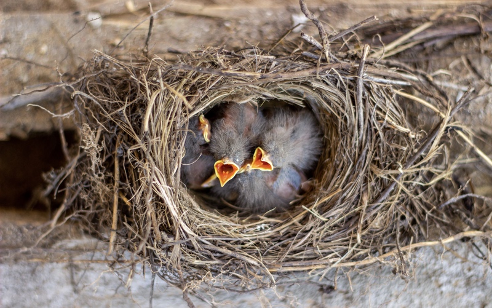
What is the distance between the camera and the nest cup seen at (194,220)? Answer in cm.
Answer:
24.5 centimeters.
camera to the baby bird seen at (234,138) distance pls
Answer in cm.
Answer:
25.9 centimeters.
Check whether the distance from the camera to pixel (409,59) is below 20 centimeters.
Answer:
Nope.
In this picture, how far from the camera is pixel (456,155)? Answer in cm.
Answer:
26.2 centimeters.
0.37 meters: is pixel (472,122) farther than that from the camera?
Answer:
Nope.
